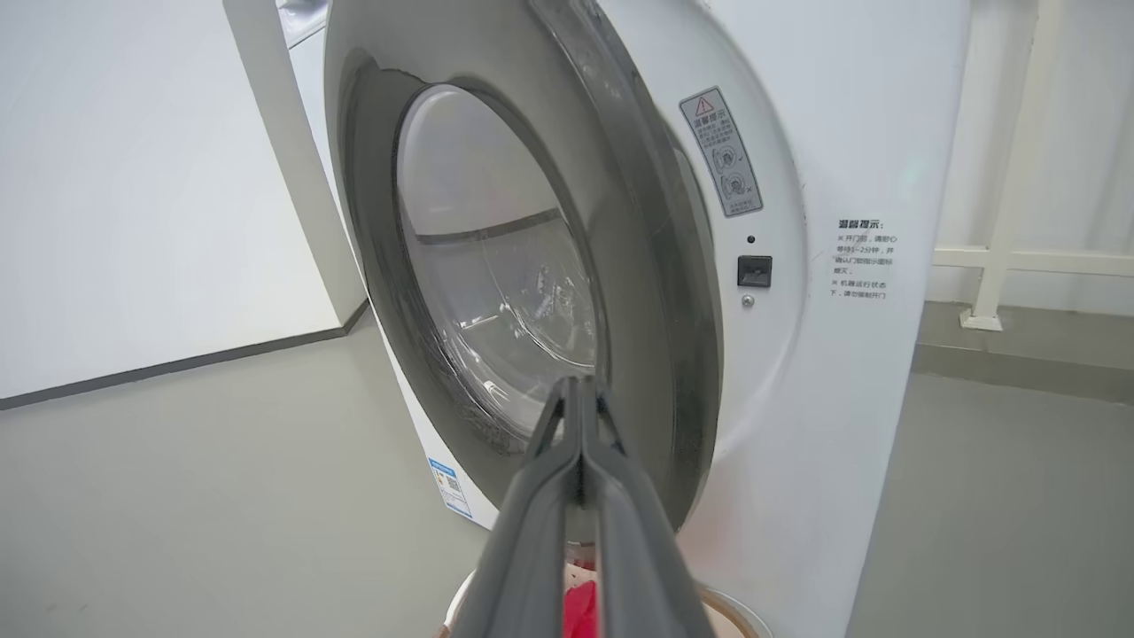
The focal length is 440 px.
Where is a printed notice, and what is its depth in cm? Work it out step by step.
Pixel: (706, 112)
Edge pixels: (699, 94), (748, 212)
Apparent size = √((748 - 699)² + (212 - 94)²) = 128 px
True size ≈ 8.3 cm
Distance = focal length × true size / apparent size = 440 × 8.3 / 128 = 28.5 cm
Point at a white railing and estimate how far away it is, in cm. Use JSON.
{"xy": [994, 258], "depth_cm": 90.8}
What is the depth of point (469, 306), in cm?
52.3
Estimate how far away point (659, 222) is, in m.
0.172
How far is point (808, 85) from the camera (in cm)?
23.3
